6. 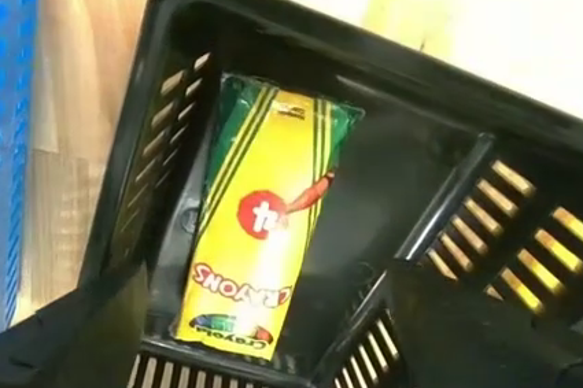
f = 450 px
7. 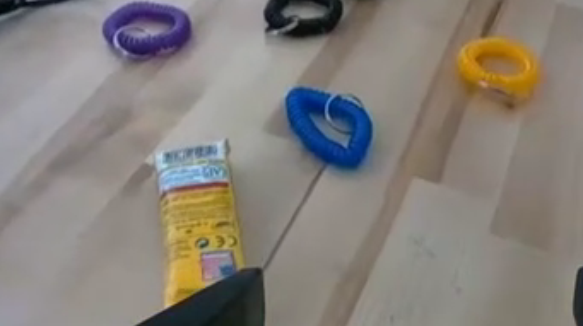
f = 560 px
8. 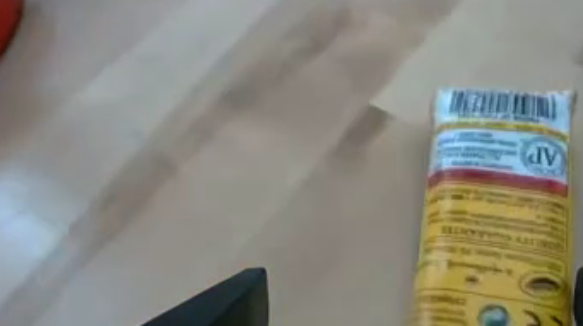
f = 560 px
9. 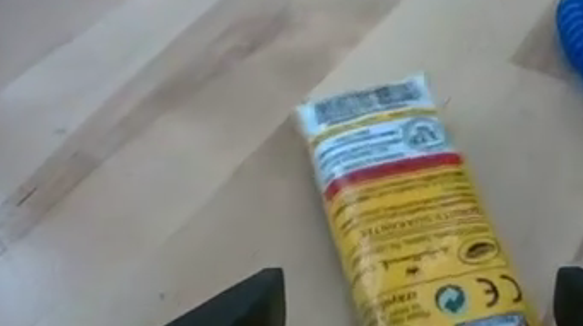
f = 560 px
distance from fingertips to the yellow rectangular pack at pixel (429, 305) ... 1cm.
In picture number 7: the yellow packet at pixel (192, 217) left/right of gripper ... Left.
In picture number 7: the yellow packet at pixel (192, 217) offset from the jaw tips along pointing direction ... 12cm.
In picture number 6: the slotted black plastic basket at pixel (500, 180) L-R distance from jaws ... 7cm to the right.
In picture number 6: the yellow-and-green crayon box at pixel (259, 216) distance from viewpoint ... 13cm.
